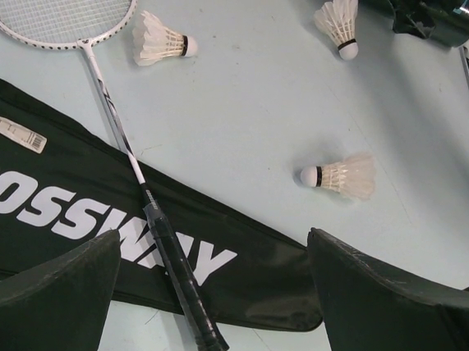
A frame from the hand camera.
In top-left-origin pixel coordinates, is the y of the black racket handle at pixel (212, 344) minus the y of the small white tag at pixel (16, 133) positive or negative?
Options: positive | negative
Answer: positive
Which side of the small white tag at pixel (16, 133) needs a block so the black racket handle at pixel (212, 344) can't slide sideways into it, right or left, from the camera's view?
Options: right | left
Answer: right
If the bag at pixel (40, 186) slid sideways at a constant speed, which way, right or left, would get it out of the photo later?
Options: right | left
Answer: right
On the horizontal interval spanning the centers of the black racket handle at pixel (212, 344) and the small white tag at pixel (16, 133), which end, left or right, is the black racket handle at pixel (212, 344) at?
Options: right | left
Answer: right
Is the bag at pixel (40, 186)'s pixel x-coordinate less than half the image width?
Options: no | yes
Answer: yes
